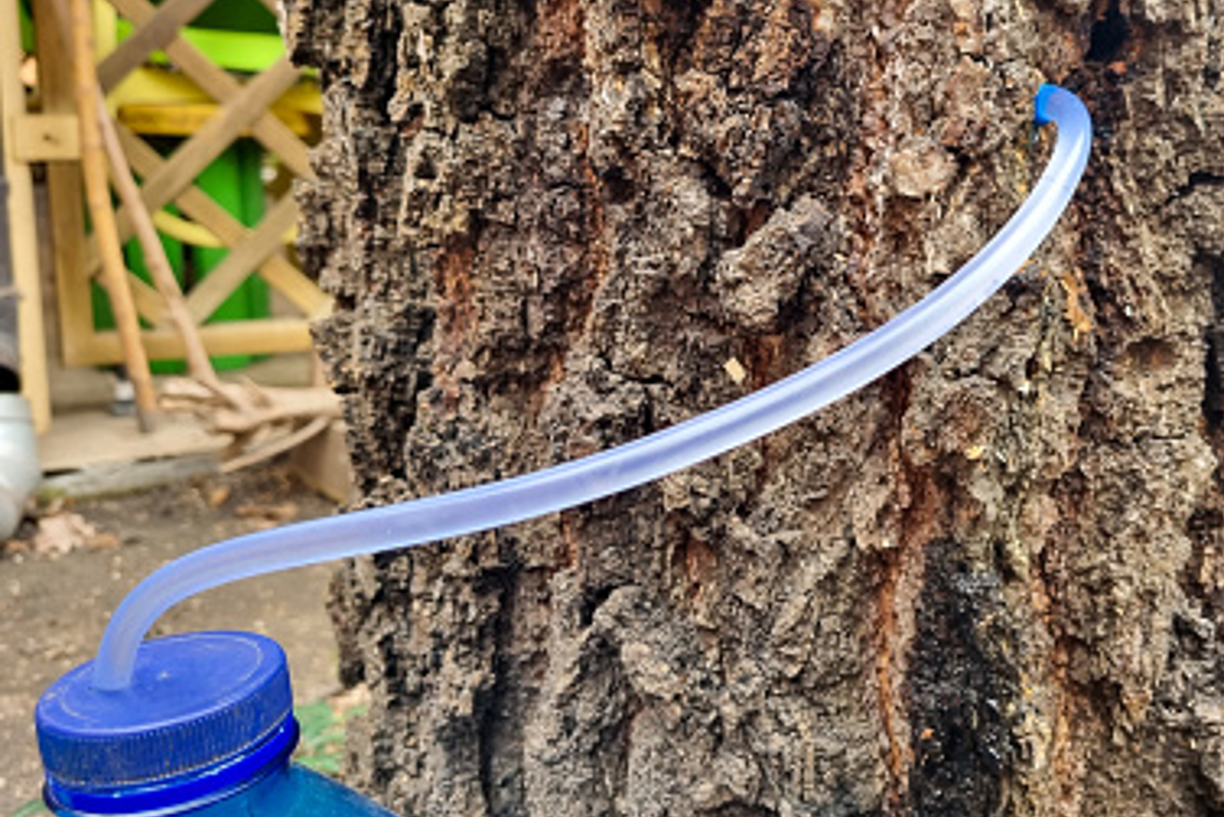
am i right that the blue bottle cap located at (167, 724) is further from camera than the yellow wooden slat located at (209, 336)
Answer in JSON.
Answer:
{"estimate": false}
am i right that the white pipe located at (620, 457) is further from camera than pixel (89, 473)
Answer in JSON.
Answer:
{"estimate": false}
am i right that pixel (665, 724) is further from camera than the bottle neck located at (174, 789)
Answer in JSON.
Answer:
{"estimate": true}
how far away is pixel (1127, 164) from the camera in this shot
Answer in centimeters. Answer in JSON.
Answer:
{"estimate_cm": 34.5}
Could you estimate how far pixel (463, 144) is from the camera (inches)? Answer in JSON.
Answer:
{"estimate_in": 13.8}
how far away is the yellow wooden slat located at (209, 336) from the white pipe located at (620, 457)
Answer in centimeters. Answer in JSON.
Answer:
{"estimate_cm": 117.7}
